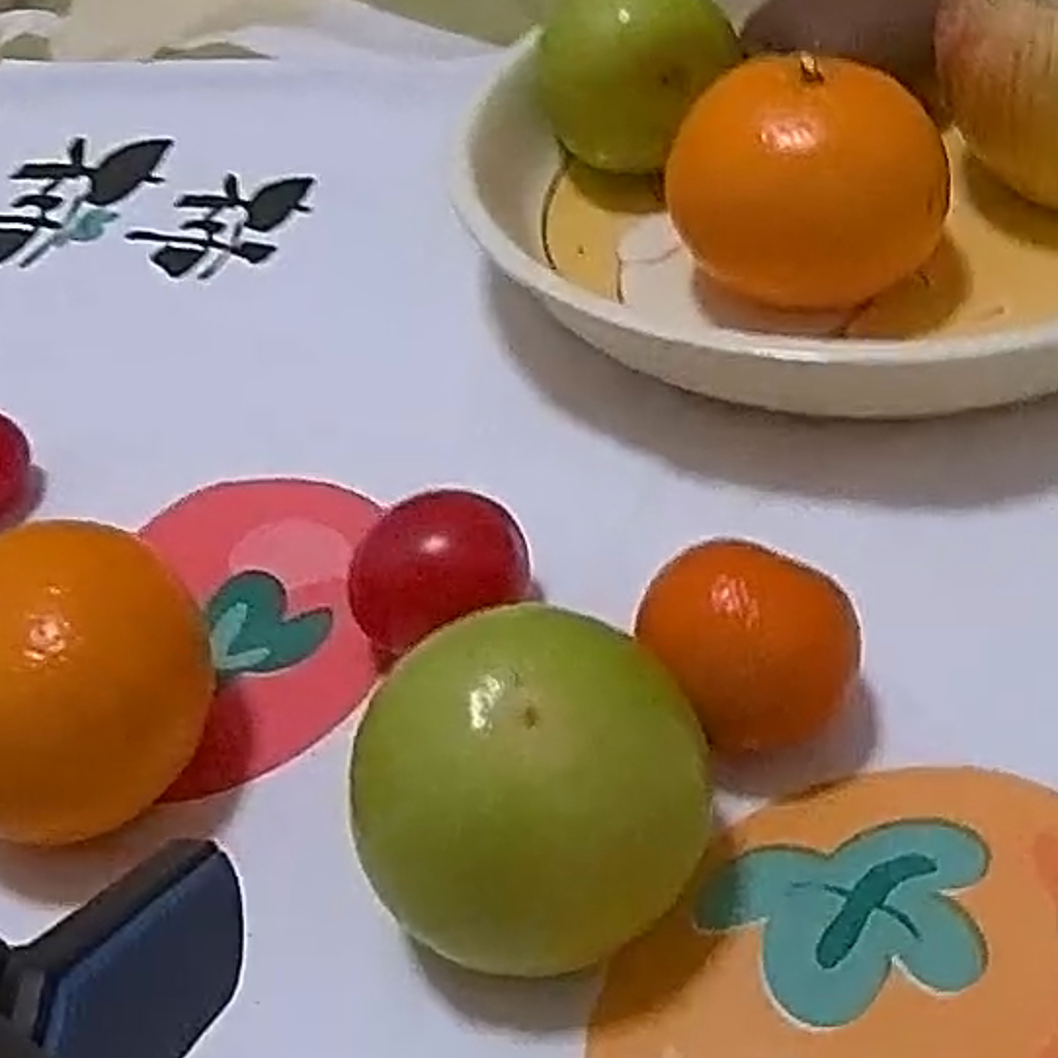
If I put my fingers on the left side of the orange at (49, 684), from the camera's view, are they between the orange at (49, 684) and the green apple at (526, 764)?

No.

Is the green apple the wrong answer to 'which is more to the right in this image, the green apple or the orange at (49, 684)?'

No.

